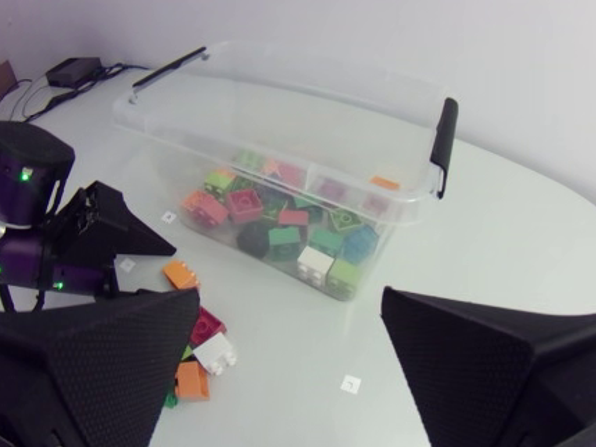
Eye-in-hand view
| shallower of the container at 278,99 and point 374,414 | point 374,414 |
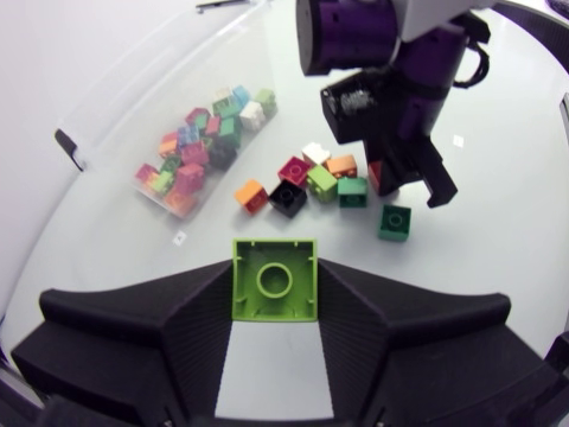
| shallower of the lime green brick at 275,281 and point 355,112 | the lime green brick at 275,281 |
